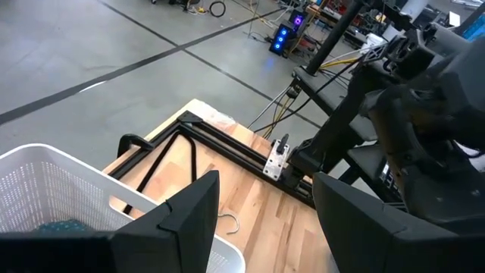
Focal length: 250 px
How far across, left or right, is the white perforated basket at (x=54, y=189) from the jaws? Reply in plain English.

Relative to the jaws, the side-to-side position of the white perforated basket at (x=54, y=189) is 0.315 m to the left.

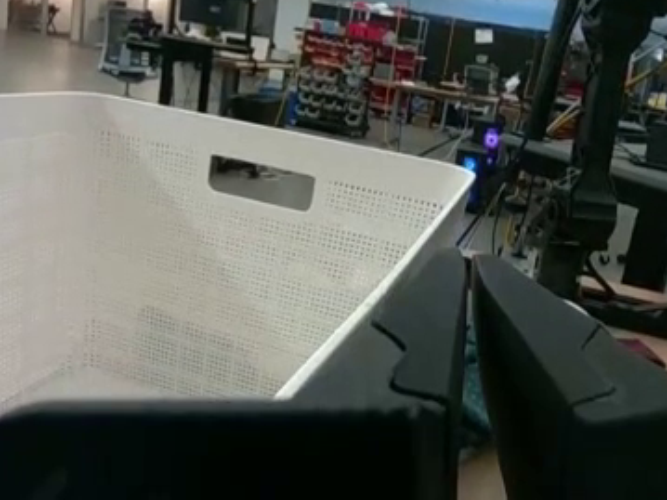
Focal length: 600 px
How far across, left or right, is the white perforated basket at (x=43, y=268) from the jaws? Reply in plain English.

Relative to the jaws, the side-to-side position of the white perforated basket at (x=43, y=268) is 0.260 m to the left.

